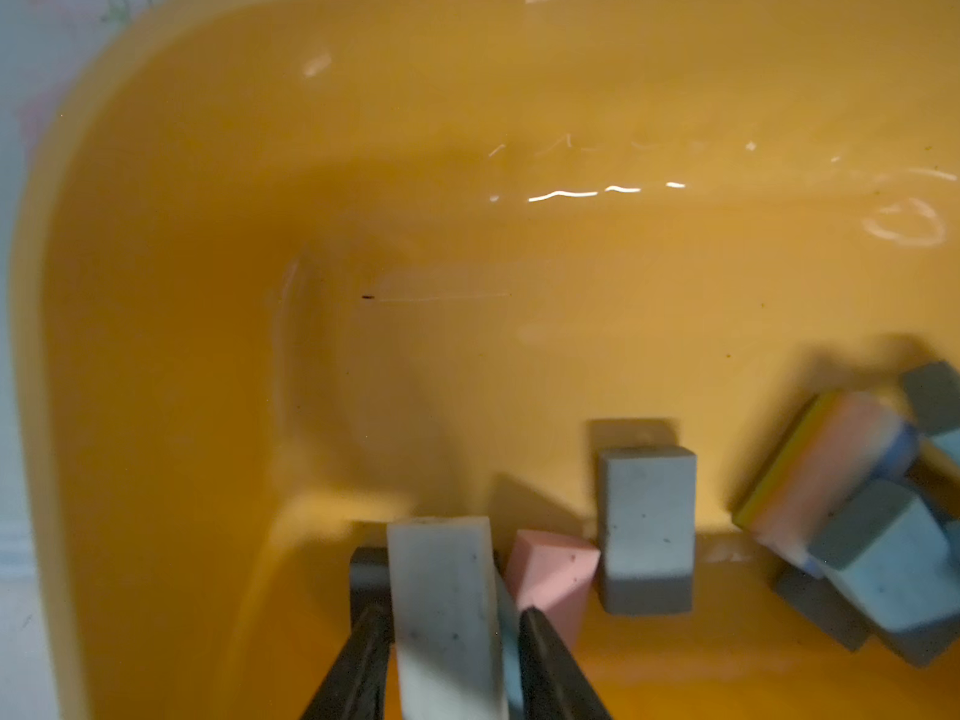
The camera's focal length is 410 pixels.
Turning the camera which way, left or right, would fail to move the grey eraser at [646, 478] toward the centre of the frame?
left
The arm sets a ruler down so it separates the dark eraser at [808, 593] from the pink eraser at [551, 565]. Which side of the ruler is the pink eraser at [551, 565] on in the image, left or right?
left
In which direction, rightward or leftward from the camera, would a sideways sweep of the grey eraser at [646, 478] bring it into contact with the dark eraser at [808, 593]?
rightward
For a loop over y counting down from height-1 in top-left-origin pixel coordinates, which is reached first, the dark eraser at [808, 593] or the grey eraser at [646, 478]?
the dark eraser
